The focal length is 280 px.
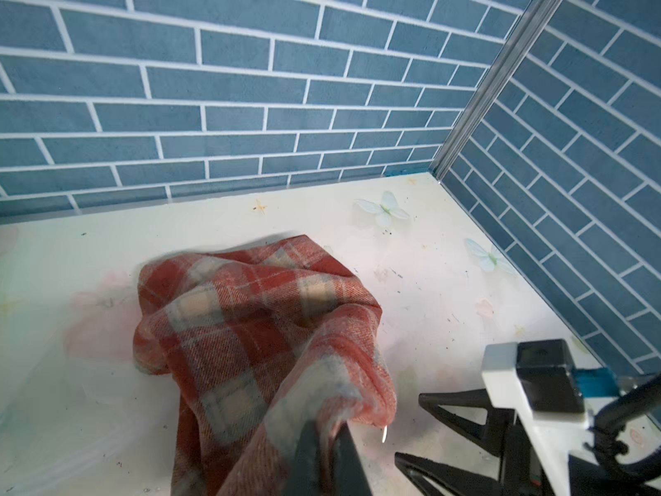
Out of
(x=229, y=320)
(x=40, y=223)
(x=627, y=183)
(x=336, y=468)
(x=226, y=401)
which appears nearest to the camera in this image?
(x=336, y=468)

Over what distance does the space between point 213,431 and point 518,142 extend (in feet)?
2.35

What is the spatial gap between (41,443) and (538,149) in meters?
0.83

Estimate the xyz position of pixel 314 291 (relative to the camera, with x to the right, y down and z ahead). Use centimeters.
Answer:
(-1.8, 4.5, 29.5)

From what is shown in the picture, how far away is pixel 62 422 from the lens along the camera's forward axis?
242mm

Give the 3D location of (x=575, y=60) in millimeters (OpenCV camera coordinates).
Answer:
(423, -301, 519)

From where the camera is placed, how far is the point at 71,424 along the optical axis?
243 mm

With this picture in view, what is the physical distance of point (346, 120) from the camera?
1.710 ft

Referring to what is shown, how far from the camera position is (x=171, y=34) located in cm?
32.1

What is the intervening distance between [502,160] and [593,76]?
17.4 cm

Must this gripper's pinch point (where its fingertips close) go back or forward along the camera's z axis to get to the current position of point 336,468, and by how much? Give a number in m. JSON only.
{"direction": "back", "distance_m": 0.022}

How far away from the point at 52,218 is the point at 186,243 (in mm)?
176

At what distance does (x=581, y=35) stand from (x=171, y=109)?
666mm

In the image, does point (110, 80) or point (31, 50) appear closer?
point (31, 50)

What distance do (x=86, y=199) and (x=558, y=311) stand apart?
0.88 m

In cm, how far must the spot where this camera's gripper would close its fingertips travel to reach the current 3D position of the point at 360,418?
1.4

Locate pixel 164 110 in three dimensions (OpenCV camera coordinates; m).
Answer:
(-0.217, -0.165, 0.368)

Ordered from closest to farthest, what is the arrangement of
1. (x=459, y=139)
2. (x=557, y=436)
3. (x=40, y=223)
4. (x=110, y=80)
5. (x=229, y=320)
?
1. (x=557, y=436)
2. (x=229, y=320)
3. (x=110, y=80)
4. (x=40, y=223)
5. (x=459, y=139)

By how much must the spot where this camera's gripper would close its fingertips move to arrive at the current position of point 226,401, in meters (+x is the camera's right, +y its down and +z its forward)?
(-0.090, 0.070, 0.146)

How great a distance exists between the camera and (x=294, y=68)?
1.351ft

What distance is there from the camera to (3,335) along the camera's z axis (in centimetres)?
27.1

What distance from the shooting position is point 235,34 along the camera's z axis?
350 mm

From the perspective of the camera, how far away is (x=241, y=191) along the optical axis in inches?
19.74

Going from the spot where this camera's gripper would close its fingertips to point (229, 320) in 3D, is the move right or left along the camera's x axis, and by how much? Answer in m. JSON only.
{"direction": "left", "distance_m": 0.100}

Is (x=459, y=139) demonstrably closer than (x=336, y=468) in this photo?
No

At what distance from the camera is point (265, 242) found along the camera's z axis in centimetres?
43.7

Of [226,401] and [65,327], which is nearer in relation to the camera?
[226,401]
